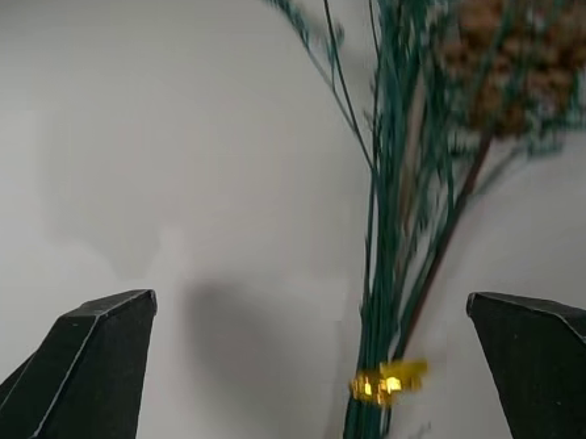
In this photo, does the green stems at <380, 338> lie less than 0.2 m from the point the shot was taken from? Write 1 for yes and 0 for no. 1
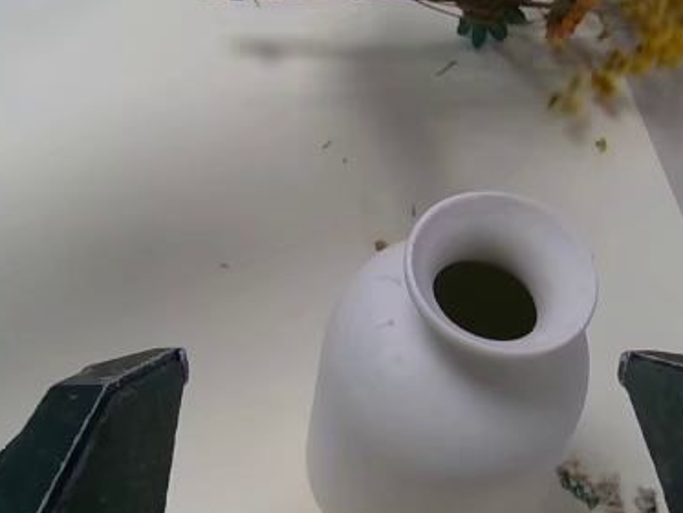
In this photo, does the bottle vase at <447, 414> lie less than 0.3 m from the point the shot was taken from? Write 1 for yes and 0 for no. 1
